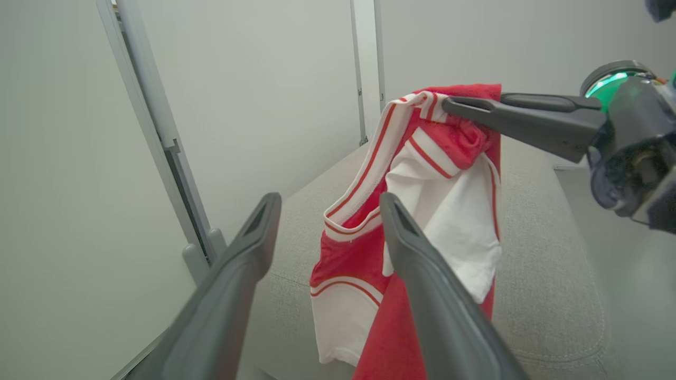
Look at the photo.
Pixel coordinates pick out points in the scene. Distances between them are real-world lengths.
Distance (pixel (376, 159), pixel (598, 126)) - 4.9 in
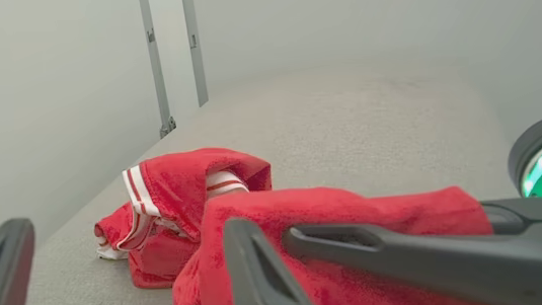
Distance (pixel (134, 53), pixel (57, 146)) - 17.1 in
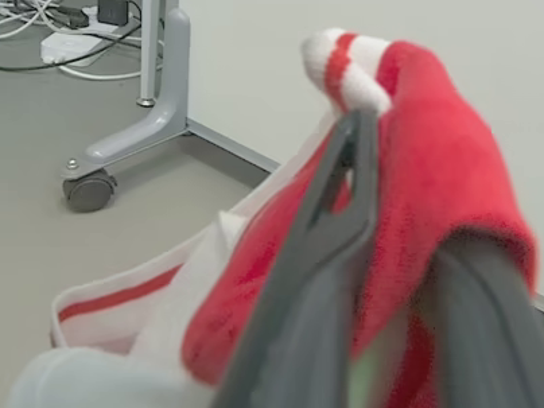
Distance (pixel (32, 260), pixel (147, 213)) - 6.0 in
